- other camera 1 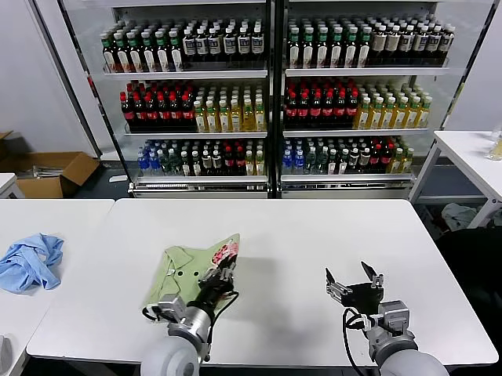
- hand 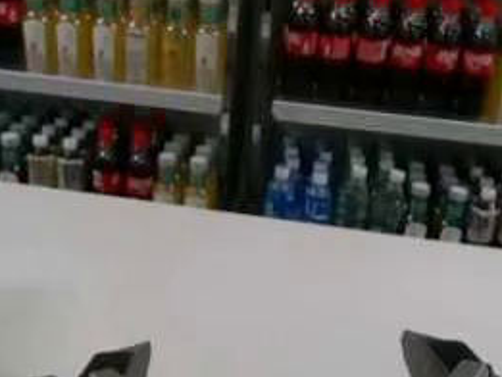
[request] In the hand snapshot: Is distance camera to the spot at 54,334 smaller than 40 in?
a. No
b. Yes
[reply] b.
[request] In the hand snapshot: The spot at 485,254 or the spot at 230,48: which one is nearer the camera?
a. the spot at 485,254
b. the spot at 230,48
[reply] a.
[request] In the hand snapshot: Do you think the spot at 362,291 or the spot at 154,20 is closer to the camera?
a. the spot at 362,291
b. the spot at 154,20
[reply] a.
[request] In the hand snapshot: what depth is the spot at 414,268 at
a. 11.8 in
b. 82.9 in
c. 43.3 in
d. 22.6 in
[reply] d.
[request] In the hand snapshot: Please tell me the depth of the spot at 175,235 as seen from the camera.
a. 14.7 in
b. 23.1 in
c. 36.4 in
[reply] b.
